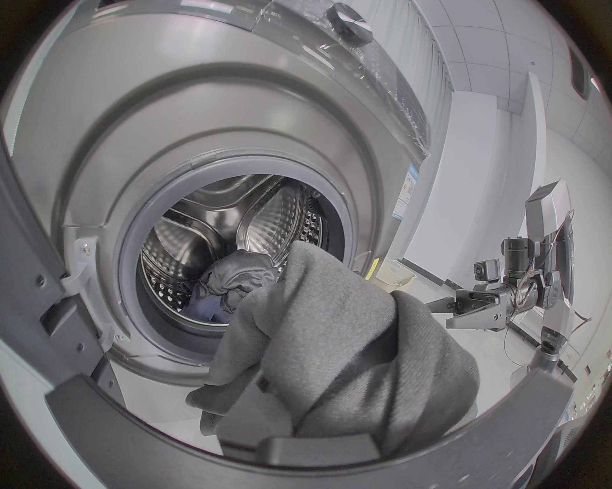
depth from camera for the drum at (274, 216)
~509 mm.

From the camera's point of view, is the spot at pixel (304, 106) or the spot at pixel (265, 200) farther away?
The spot at pixel (265, 200).

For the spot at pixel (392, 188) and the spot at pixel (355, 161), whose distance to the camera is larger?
The spot at pixel (392, 188).

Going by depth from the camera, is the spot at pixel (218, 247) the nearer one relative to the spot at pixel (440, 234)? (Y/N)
Y.

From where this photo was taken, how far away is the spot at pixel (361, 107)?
~150 mm.

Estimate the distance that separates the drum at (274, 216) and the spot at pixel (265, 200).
~70 mm.

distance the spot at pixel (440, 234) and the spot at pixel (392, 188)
~2397 mm.

